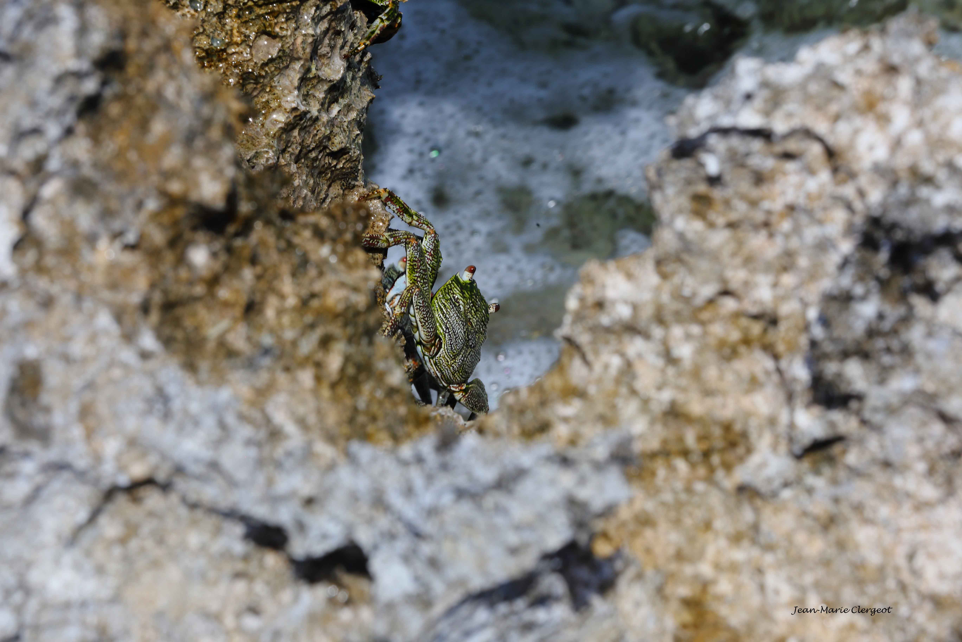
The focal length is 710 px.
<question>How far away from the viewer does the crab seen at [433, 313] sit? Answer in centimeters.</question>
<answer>Roughly 27.6 cm.</answer>
